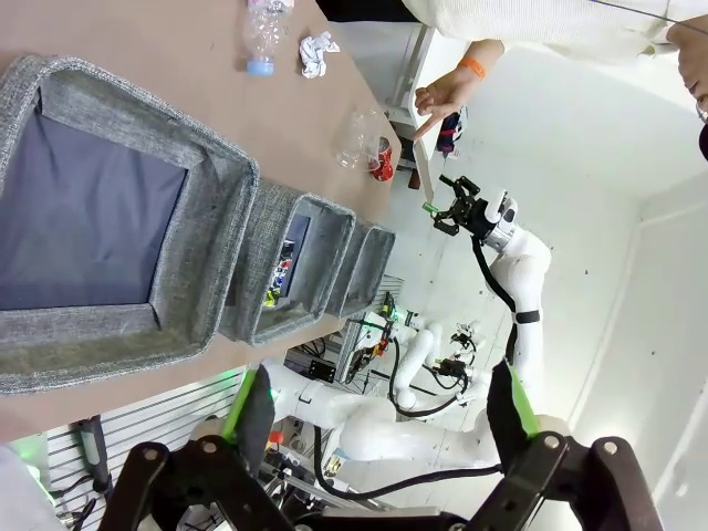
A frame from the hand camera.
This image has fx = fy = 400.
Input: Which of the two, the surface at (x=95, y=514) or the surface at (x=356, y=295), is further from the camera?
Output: Comparing how far the surface at (x=95, y=514) and the surface at (x=356, y=295) are from the camera, the farther is the surface at (x=356, y=295).
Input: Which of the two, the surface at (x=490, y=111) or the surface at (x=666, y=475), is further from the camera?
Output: Comparing how far the surface at (x=490, y=111) and the surface at (x=666, y=475) are from the camera, the farther is the surface at (x=490, y=111).
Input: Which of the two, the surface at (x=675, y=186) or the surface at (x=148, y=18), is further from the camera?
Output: Comparing how far the surface at (x=675, y=186) and the surface at (x=148, y=18) are from the camera, the farther is the surface at (x=675, y=186).
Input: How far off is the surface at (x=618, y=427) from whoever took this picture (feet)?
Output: Along the camera's viewing axis, the surface at (x=618, y=427) is 8.0 feet out.
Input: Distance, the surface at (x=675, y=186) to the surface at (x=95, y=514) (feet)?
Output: distance from the surface at (x=675, y=186) to the surface at (x=95, y=514) is roughly 13.1 feet
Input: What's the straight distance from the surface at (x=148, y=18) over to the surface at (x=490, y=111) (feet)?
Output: A string stretched from the surface at (x=148, y=18) to the surface at (x=490, y=111) would measure 10.1 feet.
